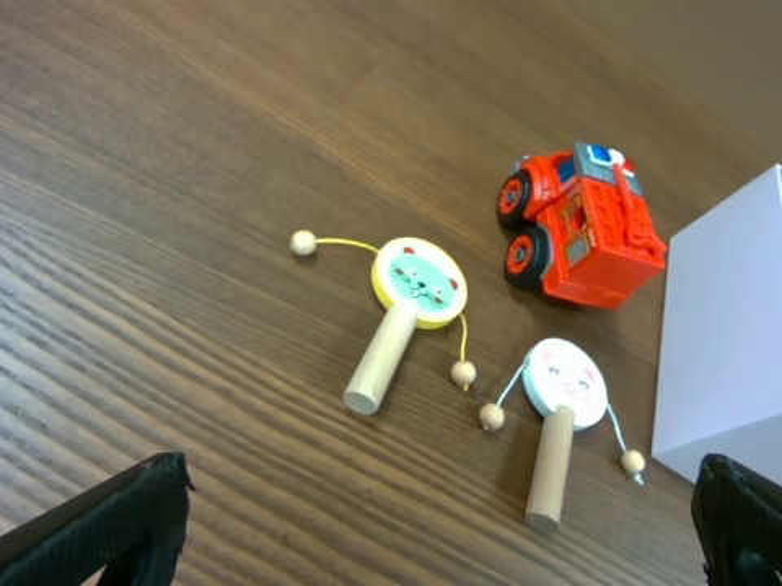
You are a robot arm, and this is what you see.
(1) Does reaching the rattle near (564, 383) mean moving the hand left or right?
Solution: Right.
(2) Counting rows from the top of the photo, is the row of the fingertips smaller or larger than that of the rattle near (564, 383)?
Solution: Larger.
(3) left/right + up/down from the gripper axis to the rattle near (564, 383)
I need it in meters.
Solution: 0.063 m to the right and 0.090 m down.
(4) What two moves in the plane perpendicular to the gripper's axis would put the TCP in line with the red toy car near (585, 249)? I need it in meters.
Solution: 0.070 m to the right and 0.022 m down.
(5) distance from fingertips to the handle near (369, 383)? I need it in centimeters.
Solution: 12.0 cm.
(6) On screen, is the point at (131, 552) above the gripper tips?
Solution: No.
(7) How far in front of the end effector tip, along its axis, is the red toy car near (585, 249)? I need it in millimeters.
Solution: 171 mm.
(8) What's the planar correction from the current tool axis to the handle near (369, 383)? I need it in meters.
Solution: 0.029 m to the left and 0.053 m down.
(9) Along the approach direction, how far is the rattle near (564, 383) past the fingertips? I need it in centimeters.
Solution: 15.4 cm.
